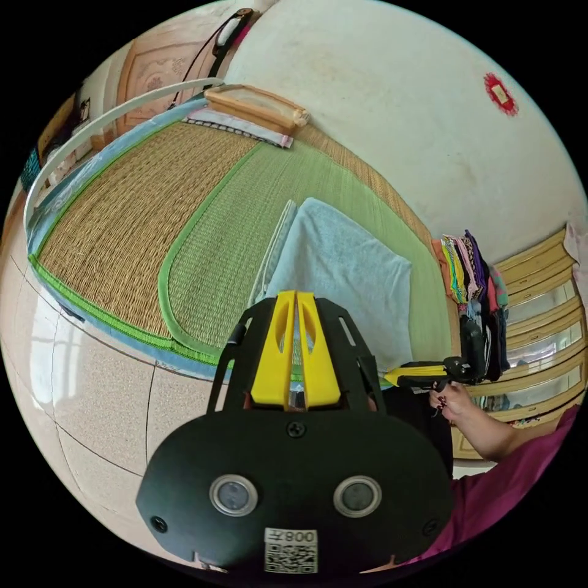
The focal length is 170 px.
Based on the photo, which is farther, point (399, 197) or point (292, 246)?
point (399, 197)

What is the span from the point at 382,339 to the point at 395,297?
203 mm

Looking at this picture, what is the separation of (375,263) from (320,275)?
0.255 metres

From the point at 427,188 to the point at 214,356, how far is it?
73.22 inches

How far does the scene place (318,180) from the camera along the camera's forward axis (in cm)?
65.0

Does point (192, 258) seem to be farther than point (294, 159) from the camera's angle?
No

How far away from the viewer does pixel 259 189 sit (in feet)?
1.592

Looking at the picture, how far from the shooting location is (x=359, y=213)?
2.339ft

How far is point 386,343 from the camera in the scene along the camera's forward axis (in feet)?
1.633

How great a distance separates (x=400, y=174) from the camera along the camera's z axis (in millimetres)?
1032

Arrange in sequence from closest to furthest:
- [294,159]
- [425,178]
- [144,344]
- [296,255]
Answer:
[144,344], [296,255], [294,159], [425,178]

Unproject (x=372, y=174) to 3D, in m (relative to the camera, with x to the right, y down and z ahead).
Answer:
(0.561, -0.927, 1.000)

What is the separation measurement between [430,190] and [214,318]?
1837 millimetres

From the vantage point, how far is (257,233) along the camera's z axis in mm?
440

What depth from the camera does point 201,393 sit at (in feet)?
3.035

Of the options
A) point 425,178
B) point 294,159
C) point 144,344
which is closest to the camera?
point 144,344

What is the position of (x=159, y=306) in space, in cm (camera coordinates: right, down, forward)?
(-27.4, 1.3, 28.2)

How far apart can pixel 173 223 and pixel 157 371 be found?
3.240ft

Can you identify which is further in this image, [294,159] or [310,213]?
[294,159]

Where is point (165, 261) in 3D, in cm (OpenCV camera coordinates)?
(-28.0, -8.2, 30.3)

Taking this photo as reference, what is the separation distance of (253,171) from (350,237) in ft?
1.335

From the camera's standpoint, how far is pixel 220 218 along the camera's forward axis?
393 millimetres

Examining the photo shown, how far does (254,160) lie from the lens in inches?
20.10
